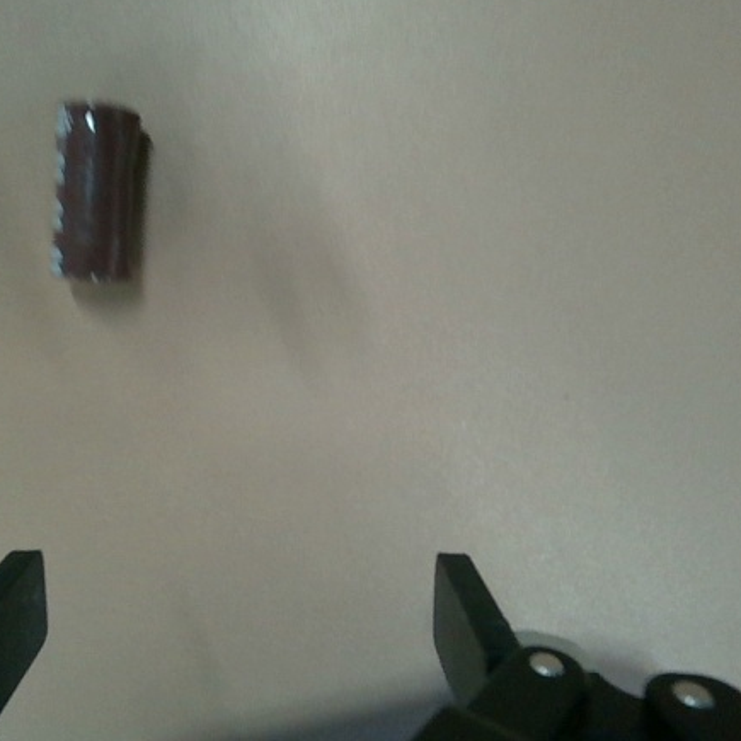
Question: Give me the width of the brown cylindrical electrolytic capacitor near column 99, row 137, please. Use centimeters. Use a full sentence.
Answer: The brown cylindrical electrolytic capacitor near column 99, row 137 is roughly 2.7 centimeters across.

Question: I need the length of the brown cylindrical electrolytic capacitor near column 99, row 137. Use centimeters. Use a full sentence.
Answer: The estimate for the length of the brown cylindrical electrolytic capacitor near column 99, row 137 is 6.1 centimeters.

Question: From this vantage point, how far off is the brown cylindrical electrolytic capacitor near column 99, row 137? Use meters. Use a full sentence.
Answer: From the lens, the brown cylindrical electrolytic capacitor near column 99, row 137 is about 0.228 meters away.

